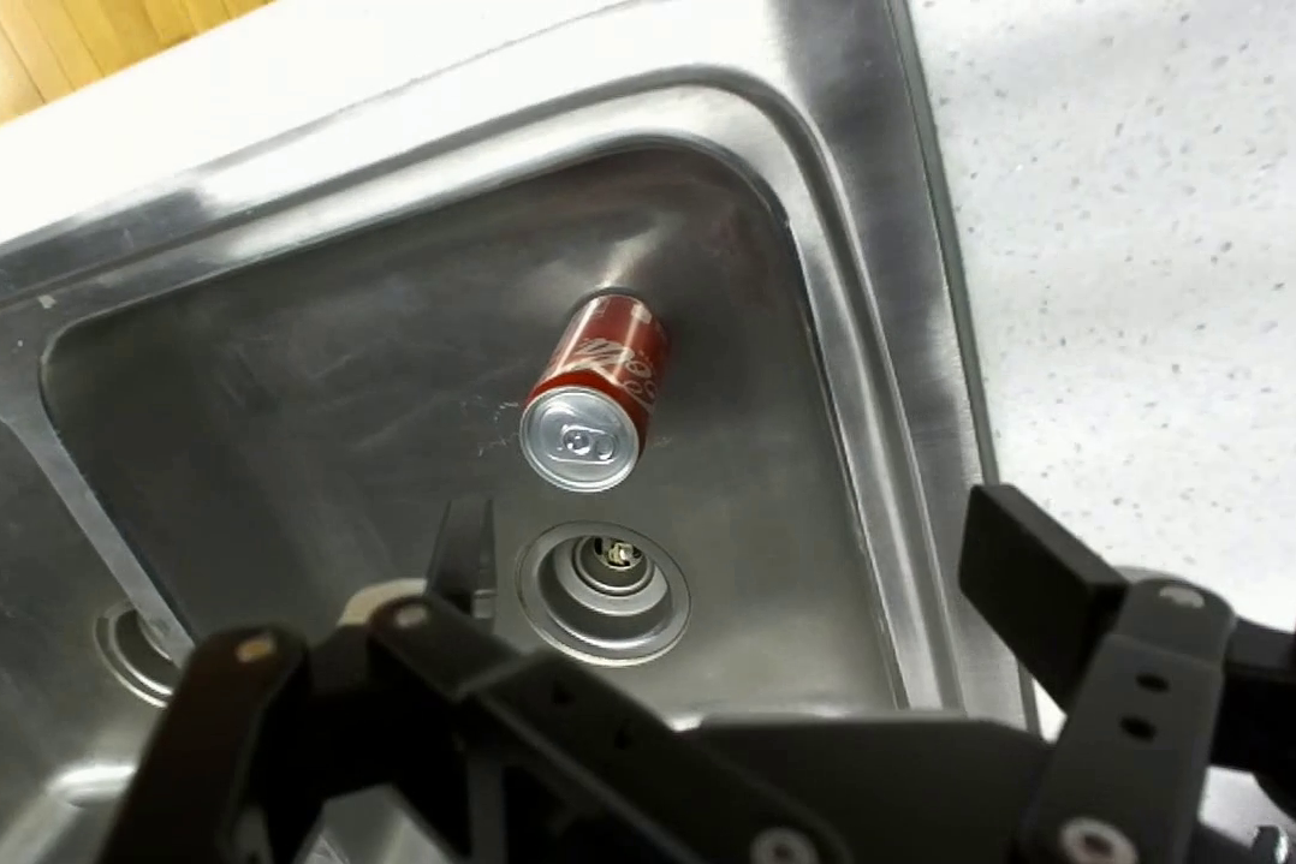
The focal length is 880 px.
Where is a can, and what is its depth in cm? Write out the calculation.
Location: (590, 398)
Endpoints: (540, 377), (653, 407)
Span in pixels = sqrt((653 - 540)^2 + (407 - 377)^2) = 117 px
Actual span ≈ 5.1 cm
Distance from the camera = focal length * actual span / span in pixels = 880 * 5.1 / 117 = 38.4 cm
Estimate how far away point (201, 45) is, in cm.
31.4
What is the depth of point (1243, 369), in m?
0.29
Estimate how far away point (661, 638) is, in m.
0.58
